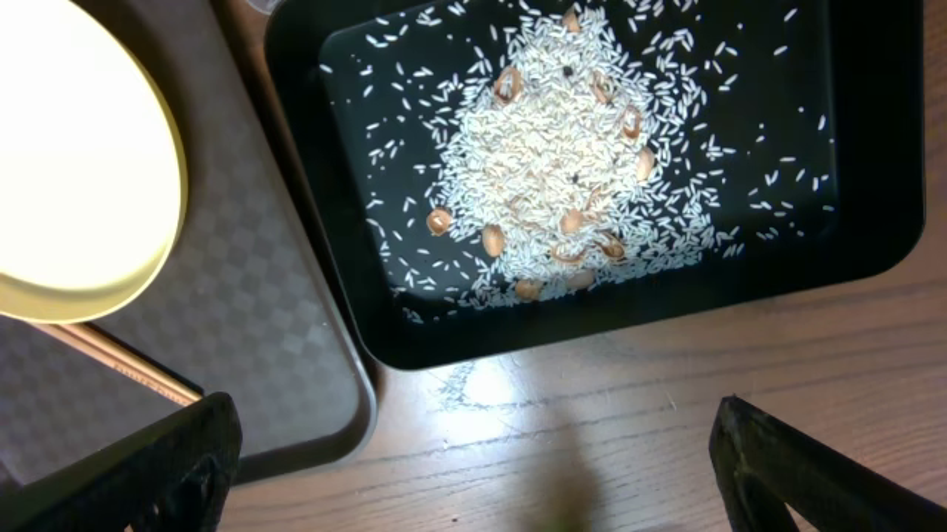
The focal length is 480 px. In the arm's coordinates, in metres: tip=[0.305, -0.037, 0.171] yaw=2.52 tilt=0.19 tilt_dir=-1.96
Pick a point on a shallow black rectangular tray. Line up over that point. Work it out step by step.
Shallow black rectangular tray: at (869, 234)
Spot straight below the gripper: (485, 249)
Offset right in the picture ≈ 0.193 m
Offset up in the picture ≈ 0.014 m
Picture right, in the arm's axes = (cos(yaw), sin(yaw)) = (cos(2.52), sin(2.52)) = (-0.813, 0.582)
Picture up, in the arm's axes = (-sin(yaw), cos(yaw)) = (-0.582, -0.813)
Move = offset right * picture right + offset up * picture up = 0.193 * (-0.813, 0.582) + 0.014 * (-0.582, -0.813) = (-0.165, 0.101) m
Goal = tip + move = (0.305, -0.037) + (-0.165, 0.101) = (0.140, 0.064) m
Distance to move = sqrt((-0.165)^2 + 0.101^2) = 0.193 m
Lined up before moving (within 0.02 m)? 0.193 >= 0.02, so no
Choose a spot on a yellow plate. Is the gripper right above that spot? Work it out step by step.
Yellow plate: at (93, 172)
Spot straight below the gripper: (485, 249)
Offset right in the picture ≈ -0.225 m
Offset up in the picture ≈ 0.043 m
Picture right, in the arm's axes = (cos(yaw), sin(yaw)) = (cos(2.52), sin(2.52)) = (-0.813, 0.582)
Picture up, in the arm's axes = (-sin(yaw), cos(yaw)) = (-0.582, -0.813)
Move = offset right * picture right + offset up * picture up = -0.225 * (-0.813, 0.582) + 0.043 * (-0.582, -0.813) = (0.158, -0.166) m
Goal = tip + move = (0.305, -0.037) + (0.158, -0.166) = (0.463, -0.203) m
Distance to move = sqrt(0.158^2 + (-0.166)^2) = 0.229 m
Lined up (within 0.02 m)? 0.229 >= 0.02, so no
